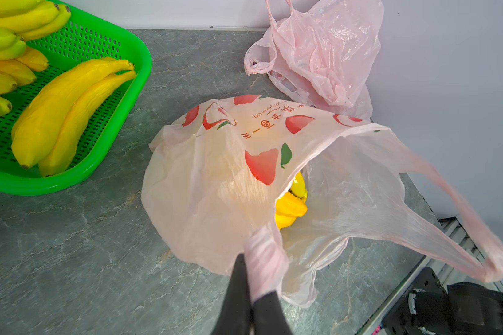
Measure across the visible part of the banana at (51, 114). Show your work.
Actual size ~ 17.1 cm
Edge pixels: (13, 153), (106, 60)
Size in pixels = sqrt((106 - 13)**2 + (153 - 60)**2) = 132 px
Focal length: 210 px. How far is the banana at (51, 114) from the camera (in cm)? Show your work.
Depth = focal length * actual size / size in pixels = 210 * 17.1 / 132 = 27.2 cm
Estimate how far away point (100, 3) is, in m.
0.433
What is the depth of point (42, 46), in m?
0.360
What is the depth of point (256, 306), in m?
0.065
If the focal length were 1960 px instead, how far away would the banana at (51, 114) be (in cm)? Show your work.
Depth = focal length * actual size / size in pixels = 1960 * 17.1 / 132 = 253.9 cm
